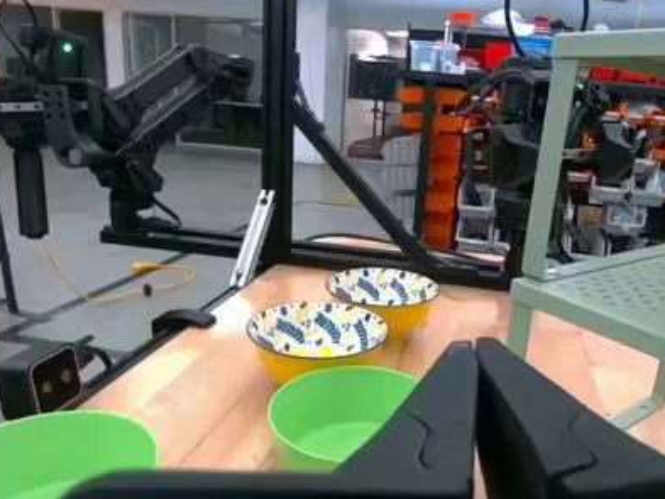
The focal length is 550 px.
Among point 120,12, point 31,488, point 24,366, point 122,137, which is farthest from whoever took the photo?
point 120,12

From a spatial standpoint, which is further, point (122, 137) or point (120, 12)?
point (120, 12)

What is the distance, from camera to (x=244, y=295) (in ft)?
2.270

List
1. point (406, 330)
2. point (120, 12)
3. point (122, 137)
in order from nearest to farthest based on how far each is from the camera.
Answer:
point (406, 330)
point (122, 137)
point (120, 12)

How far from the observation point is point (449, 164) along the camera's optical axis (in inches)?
105.53

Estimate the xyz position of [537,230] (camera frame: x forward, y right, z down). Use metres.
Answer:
(0.294, 0.116, -0.011)

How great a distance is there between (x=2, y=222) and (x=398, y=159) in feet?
6.524

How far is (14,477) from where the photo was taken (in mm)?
345

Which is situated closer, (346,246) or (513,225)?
(513,225)

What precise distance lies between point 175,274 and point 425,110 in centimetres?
187.1

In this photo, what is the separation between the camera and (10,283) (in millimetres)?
3019

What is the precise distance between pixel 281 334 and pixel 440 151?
7.761 feet

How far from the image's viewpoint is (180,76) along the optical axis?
0.985 meters

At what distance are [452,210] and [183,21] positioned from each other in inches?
141.16

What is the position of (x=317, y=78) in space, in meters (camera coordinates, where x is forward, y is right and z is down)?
(4.966, -0.110, -1.517)

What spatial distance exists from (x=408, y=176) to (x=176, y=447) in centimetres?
260.2

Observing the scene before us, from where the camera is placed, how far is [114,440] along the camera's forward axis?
1.148 feet

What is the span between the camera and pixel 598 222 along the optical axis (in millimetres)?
2101

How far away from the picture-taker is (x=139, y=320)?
113.59 inches

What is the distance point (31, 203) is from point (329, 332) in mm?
451

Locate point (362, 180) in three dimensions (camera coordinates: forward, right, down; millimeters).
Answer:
(772, 46, -97)

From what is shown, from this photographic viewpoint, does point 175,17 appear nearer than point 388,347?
No

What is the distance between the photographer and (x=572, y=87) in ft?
0.880
